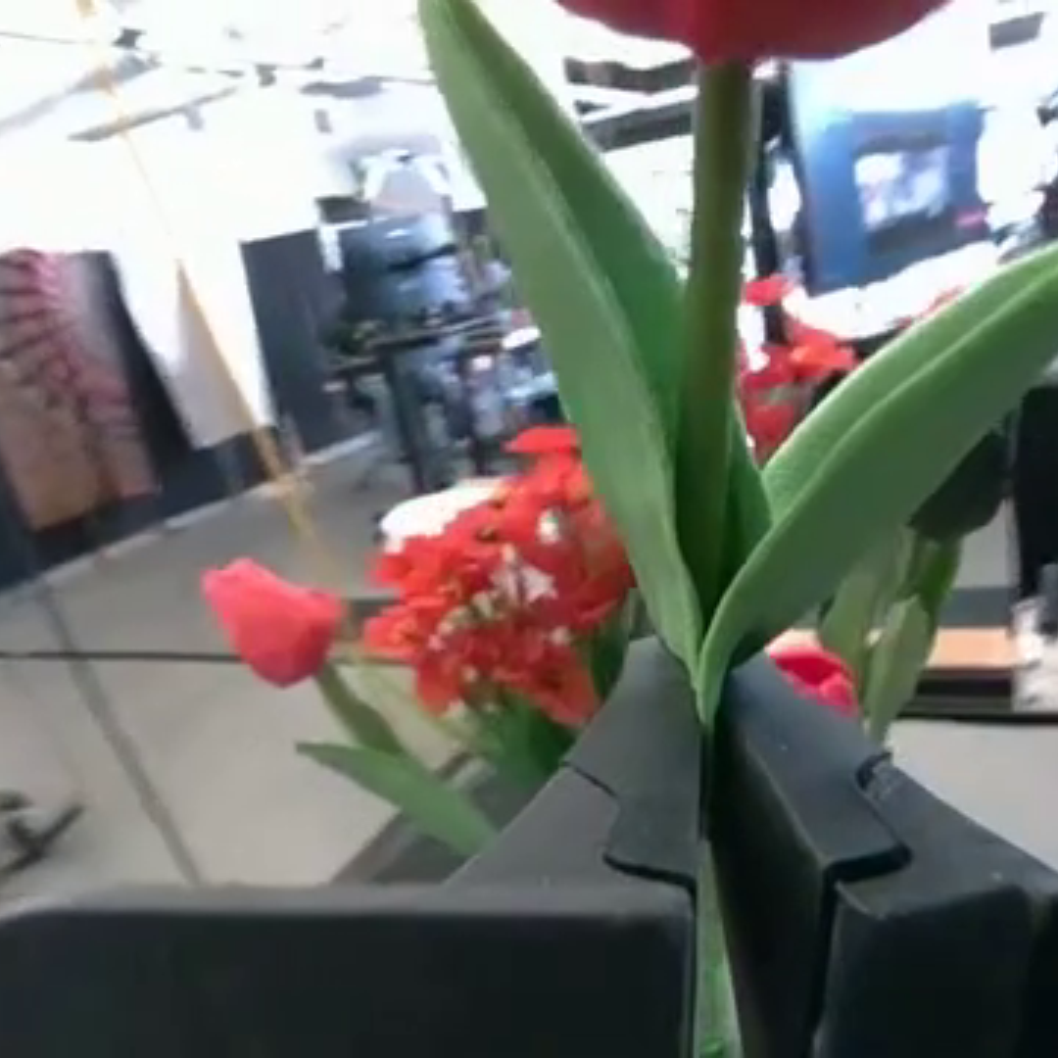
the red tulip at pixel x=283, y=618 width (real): 3 cm
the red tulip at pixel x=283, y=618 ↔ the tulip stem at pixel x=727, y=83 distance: 26 cm
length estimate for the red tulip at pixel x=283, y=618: 4 cm
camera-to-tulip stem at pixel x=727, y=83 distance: 8 cm
